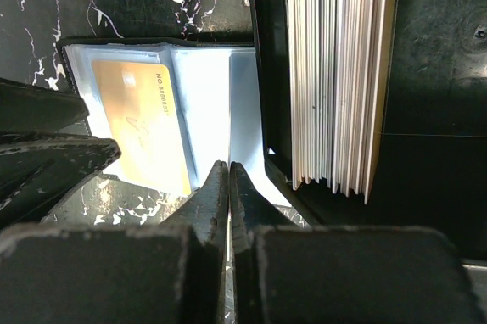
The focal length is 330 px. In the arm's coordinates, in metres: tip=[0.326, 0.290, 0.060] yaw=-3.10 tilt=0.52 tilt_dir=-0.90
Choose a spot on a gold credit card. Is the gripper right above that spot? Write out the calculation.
Gold credit card: pixel (135, 90)
Going straight down, the gripper lands at: (250, 138)
Offset right in the image: about -0.067 m
Offset up in the image: about 0.021 m
Image right, in the arm's axes = (cos(yaw), sin(yaw)) = (cos(-3.10), sin(-3.10)) = (-0.999, -0.042)
Image up, in the arm's axes = (-sin(yaw), cos(yaw)) = (0.042, -0.999)
Move = offset right * image right + offset up * image up = -0.067 * (-0.999, -0.042) + 0.021 * (0.042, -0.999) = (0.068, -0.018) m
New position = tip + move = (0.326, 0.290) + (0.068, -0.018) = (0.394, 0.272) m
Length of the move = sqrt(0.068^2 + (-0.018)^2) = 0.070 m
Lined up (within 0.02 m)? 0.070 >= 0.02, so no
